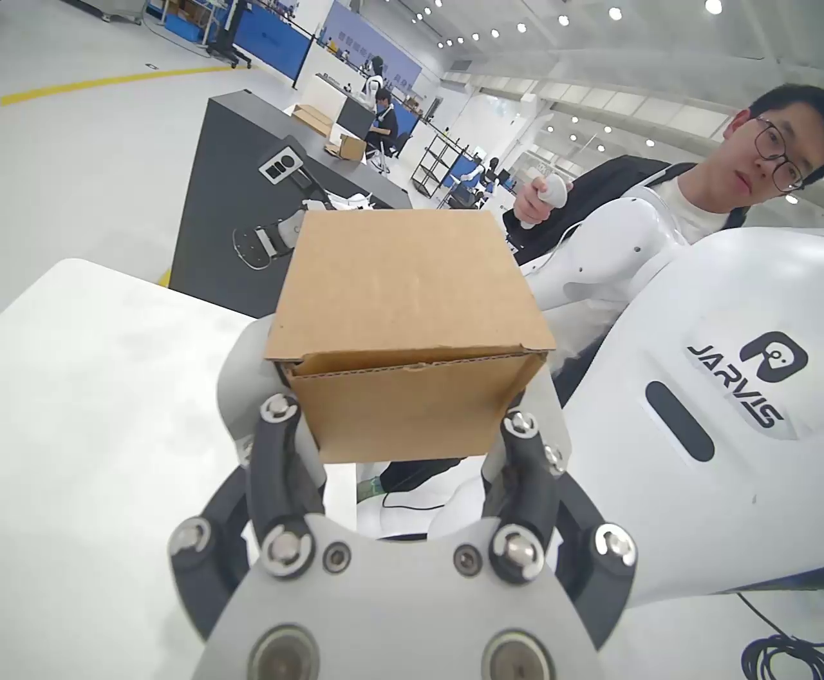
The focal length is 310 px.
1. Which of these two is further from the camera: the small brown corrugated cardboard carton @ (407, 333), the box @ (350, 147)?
Between the small brown corrugated cardboard carton @ (407, 333) and the box @ (350, 147), the one lying at greater depth is the box.
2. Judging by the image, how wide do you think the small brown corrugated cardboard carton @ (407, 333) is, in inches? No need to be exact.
The width of the small brown corrugated cardboard carton @ (407, 333) is 3 inches.
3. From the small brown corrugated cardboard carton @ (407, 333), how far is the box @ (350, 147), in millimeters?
The distance separating the small brown corrugated cardboard carton @ (407, 333) and the box @ (350, 147) is roughly 1368 millimeters.
